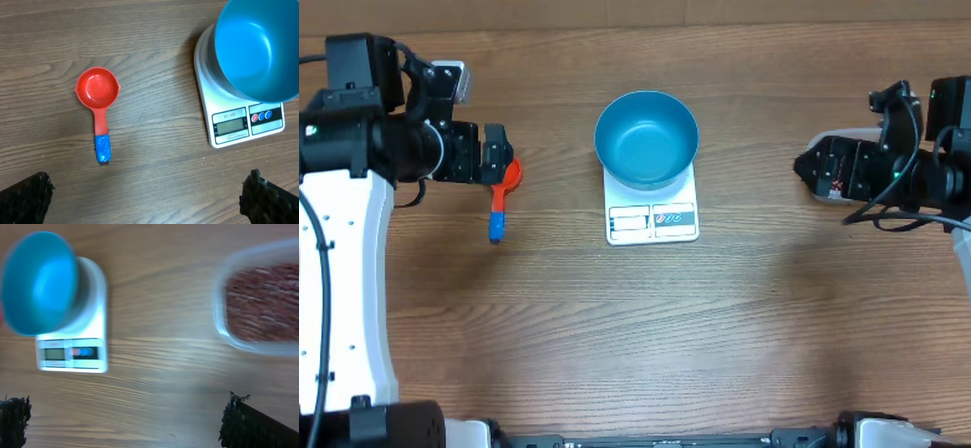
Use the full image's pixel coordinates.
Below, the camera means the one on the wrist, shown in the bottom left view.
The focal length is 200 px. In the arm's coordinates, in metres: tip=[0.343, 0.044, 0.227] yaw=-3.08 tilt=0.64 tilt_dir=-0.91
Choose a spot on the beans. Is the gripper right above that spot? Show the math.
Beans: at (285, 302)
Going straight down, the gripper lands at: (187, 370)
Error right in the picture ≈ 0.116 m
Error up in the picture ≈ 0.085 m
Picture right, in the arm's axes = (cos(yaw), sin(yaw)) = (cos(-3.08), sin(-3.08)) = (-0.998, -0.062)
Picture up, in the arm's axes = (-sin(yaw), cos(yaw)) = (0.062, -0.998)
Move = error right × picture right + error up × picture up = 0.116 × (-0.998, -0.062) + 0.085 × (0.062, -0.998) = (-0.110, -0.092) m
Goal = tip + move = (0.343, 0.044) + (-0.110, -0.092) = (0.233, -0.048) m
Distance to move = √((-0.110)² + (-0.092)²) = 0.143 m
Lined up (within 0.02 m)? 0.143 ≥ 0.02, so no
